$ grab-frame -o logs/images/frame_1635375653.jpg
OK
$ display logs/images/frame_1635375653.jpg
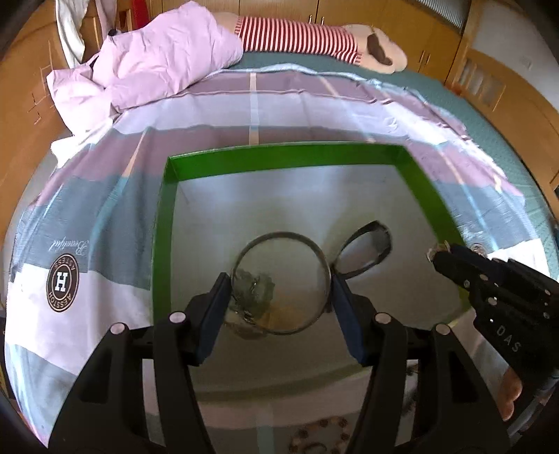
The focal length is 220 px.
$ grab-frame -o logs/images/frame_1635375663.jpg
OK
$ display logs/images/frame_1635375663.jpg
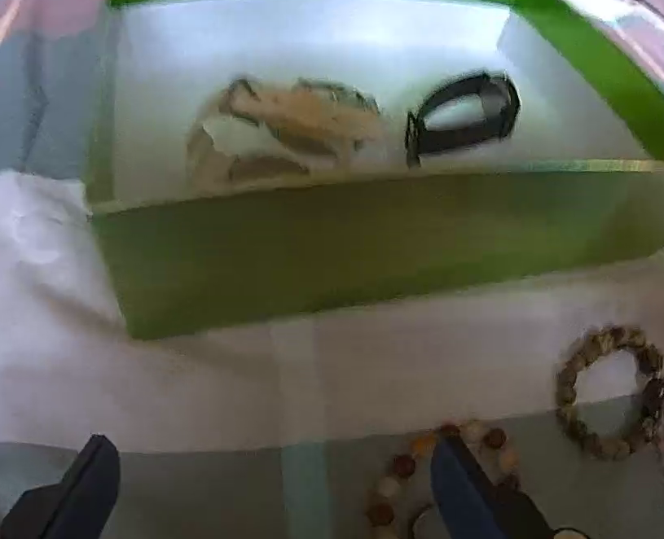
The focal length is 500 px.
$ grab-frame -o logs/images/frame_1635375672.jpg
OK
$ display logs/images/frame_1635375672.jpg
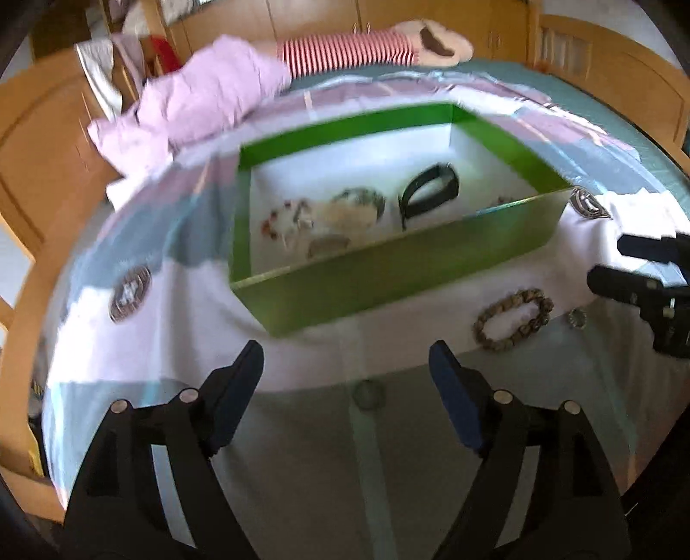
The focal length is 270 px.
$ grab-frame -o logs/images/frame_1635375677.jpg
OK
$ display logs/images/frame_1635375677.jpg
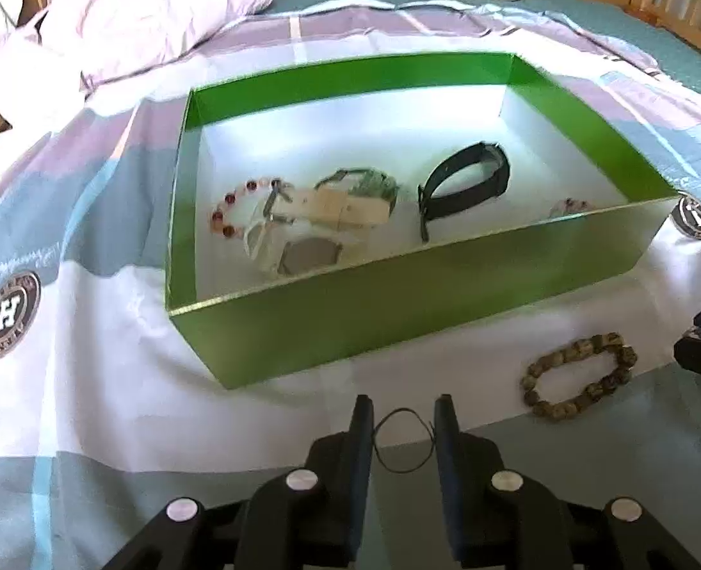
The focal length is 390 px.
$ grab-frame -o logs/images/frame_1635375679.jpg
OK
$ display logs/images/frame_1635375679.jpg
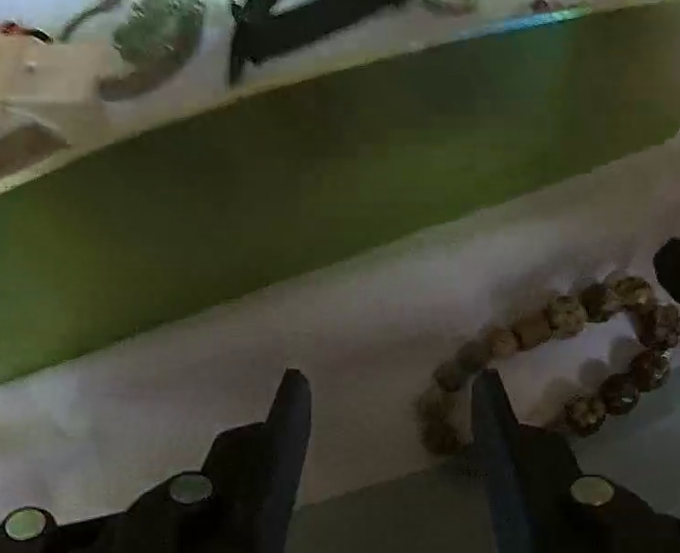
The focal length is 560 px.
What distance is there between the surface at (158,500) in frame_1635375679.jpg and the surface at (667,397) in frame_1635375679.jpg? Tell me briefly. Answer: Around 12.7cm, point to point.
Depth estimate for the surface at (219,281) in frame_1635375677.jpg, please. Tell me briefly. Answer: Close to 22.6cm.
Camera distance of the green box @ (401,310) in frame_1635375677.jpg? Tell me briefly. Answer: It's roughly 17.2cm from the lens.
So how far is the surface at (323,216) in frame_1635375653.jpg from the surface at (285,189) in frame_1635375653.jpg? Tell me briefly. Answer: I'd say 5.3cm.
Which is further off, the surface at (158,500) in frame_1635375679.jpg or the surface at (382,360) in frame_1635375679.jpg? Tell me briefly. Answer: The surface at (382,360) in frame_1635375679.jpg, by depth.
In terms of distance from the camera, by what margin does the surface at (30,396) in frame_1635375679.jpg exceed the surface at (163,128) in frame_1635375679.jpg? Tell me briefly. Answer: Around 5.1cm, I think.
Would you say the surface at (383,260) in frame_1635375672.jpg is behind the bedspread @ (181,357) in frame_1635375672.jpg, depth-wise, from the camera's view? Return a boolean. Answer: false
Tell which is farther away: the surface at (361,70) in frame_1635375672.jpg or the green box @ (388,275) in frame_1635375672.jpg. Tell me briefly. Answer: I think the surface at (361,70) in frame_1635375672.jpg.
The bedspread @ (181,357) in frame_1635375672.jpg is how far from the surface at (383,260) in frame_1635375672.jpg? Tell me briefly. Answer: 17.4cm or so.
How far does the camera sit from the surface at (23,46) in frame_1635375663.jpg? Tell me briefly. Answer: About 27.5cm from the camera.
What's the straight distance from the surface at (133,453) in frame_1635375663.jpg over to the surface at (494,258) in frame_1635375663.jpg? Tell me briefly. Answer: I'd say 14.8cm.
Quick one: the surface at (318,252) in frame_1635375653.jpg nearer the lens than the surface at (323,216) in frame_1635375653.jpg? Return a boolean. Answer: true
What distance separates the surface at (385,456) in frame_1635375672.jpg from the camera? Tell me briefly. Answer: Roughly 13.2cm from the viewpoint.
